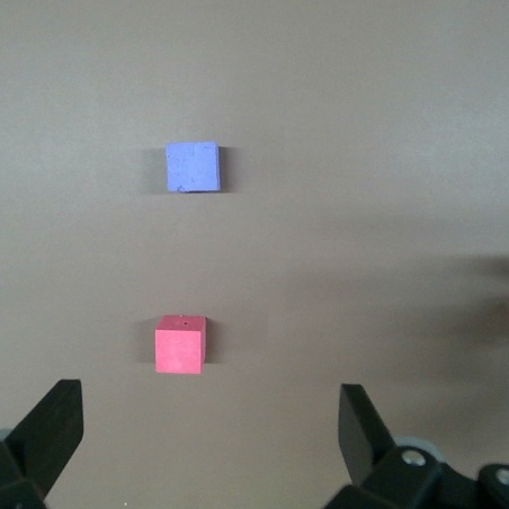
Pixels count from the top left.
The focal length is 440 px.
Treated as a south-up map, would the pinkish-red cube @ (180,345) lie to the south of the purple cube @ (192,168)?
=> No.
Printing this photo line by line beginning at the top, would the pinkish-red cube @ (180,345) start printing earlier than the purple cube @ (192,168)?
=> No.
